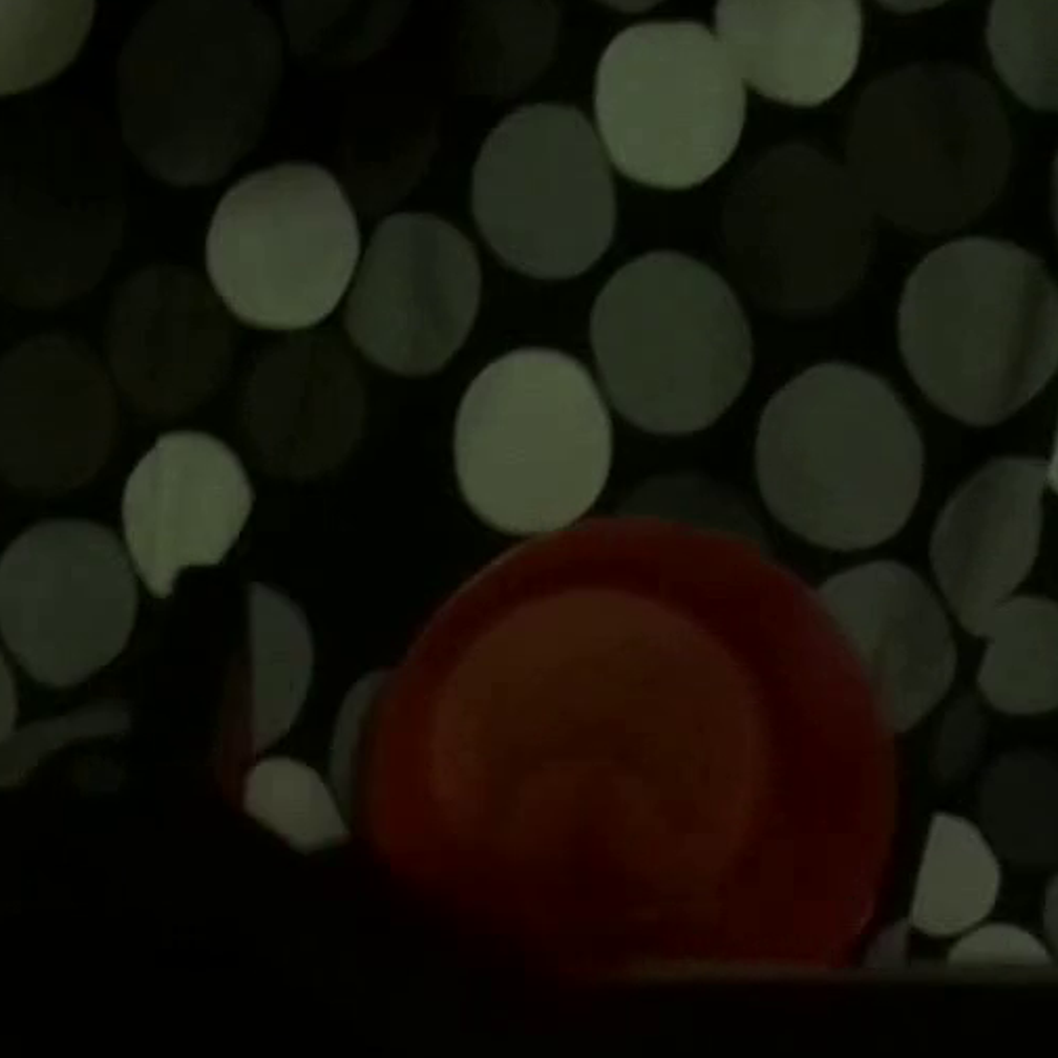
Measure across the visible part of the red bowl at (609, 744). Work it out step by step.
Real size ≈ 12.7 cm
Edge pixels: (362, 749), (893, 749)
Size in pixels = 893 − 362 = 531 px
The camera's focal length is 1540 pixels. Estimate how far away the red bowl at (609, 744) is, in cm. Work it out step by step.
Depth = focal length × real size / size in pixels = 1540 × 12.7 / 531 = 36.8 cm
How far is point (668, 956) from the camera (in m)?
0.38
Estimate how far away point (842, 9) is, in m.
0.39
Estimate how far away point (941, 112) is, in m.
0.39
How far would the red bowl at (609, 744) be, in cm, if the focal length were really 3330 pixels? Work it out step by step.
Depth = focal length × real size / size in pixels = 3330 × 12.7 / 531 = 79.6 cm
